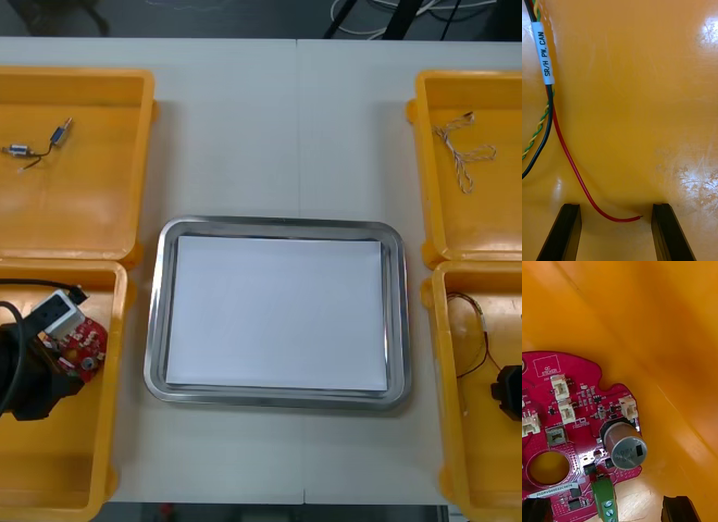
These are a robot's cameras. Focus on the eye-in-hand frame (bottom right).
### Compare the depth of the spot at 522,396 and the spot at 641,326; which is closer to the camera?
spot at 522,396

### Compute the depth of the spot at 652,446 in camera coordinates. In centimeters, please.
13.3

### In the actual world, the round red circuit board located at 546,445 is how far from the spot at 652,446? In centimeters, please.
5.6

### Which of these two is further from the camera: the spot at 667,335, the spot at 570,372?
spot at 667,335

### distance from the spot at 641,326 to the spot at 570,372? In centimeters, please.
4.3

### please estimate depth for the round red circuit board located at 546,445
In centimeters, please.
10.8

